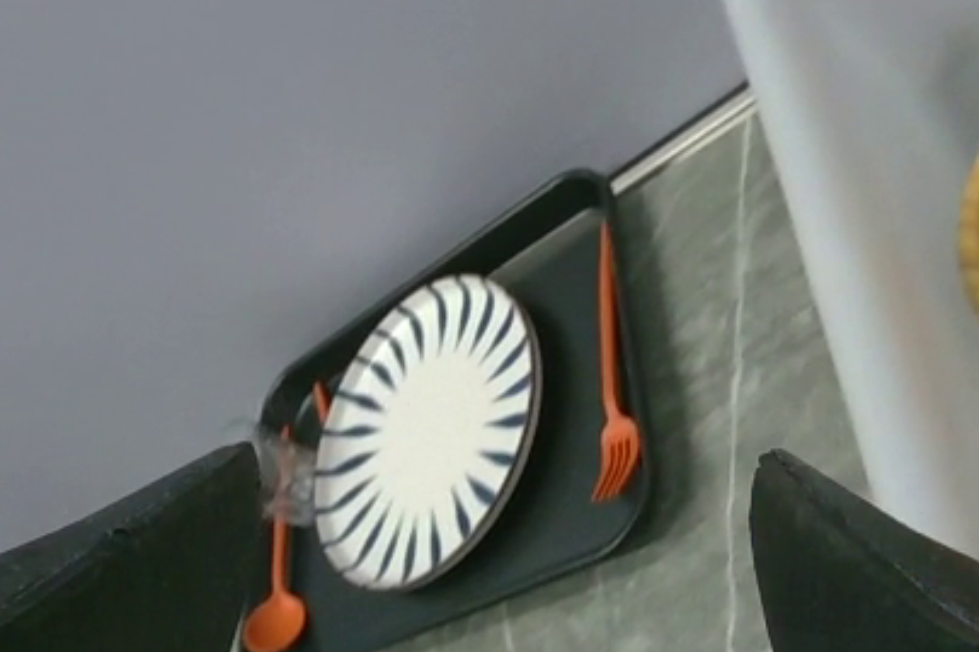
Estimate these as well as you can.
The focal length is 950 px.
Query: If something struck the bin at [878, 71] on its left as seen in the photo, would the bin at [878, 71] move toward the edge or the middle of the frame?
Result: the edge
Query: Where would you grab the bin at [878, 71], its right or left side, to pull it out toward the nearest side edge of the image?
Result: right
